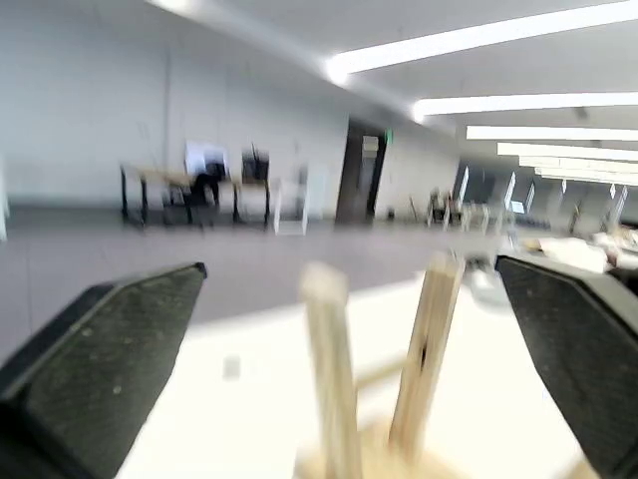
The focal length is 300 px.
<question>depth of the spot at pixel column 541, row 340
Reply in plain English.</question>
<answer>The distance between the lens and the spot at pixel column 541, row 340 is 7.7 centimetres.</answer>
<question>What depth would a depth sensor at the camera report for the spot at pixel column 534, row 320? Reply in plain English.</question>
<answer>Relative to the camera, the spot at pixel column 534, row 320 sits at a depth of 7.9 centimetres.</answer>
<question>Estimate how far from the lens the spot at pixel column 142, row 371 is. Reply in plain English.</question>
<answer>The z-distance from the camera to the spot at pixel column 142, row 371 is 6.7 centimetres.</answer>
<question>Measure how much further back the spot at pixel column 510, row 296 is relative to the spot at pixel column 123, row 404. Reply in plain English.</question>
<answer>The camera's distance to the spot at pixel column 510, row 296 is greater than its distance to the spot at pixel column 123, row 404 by 2.9 centimetres.</answer>
